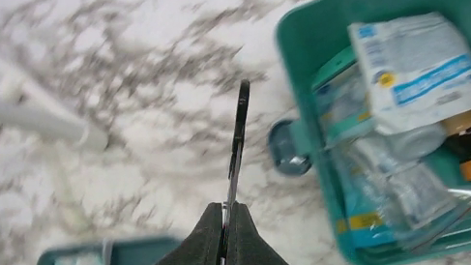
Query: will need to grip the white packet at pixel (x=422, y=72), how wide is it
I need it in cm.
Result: The span of the white packet at pixel (x=422, y=72) from edge to edge is 9.1 cm.
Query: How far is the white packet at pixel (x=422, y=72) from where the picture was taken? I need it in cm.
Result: The white packet at pixel (x=422, y=72) has a depth from the camera of 32.5 cm.
